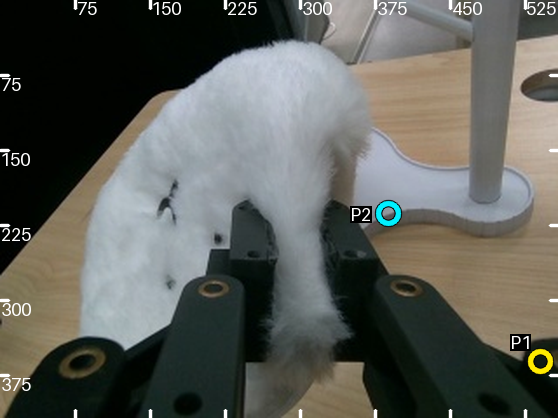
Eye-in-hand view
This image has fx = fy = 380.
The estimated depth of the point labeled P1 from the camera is 57mm.
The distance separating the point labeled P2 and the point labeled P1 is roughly 244mm.
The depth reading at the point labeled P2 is 295mm.
